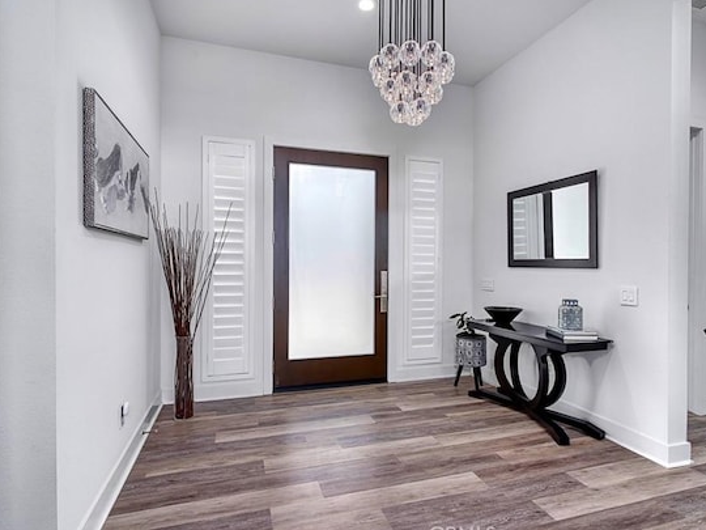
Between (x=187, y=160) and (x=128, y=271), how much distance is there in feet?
4.73

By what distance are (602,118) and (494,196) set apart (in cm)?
138

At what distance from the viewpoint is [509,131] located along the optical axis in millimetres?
4130

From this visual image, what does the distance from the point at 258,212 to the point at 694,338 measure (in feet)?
12.9

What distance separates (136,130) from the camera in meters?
2.94

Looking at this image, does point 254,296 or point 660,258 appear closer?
point 660,258

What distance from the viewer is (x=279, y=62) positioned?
4127 millimetres

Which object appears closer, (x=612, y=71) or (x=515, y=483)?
(x=515, y=483)

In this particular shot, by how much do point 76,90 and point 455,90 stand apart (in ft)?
12.6

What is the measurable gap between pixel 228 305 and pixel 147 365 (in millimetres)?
825

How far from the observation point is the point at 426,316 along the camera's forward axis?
15.0ft

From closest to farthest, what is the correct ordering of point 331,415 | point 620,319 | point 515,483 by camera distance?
point 515,483 < point 620,319 < point 331,415

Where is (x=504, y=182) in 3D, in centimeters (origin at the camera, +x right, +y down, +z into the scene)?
(149, -81, 420)

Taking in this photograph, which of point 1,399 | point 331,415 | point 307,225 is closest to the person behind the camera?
point 1,399

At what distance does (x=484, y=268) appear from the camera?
452 cm

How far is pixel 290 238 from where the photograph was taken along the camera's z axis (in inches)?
163

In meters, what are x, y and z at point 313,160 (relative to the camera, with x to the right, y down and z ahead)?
(-0.38, -1.02, 4.21)

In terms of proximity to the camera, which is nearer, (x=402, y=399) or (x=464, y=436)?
(x=464, y=436)

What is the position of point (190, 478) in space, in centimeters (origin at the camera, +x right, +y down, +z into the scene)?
(-93, 122, 250)

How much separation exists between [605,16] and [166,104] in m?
3.57

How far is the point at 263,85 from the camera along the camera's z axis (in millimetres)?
4085

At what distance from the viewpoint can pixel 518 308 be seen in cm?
392

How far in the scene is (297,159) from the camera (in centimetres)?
416
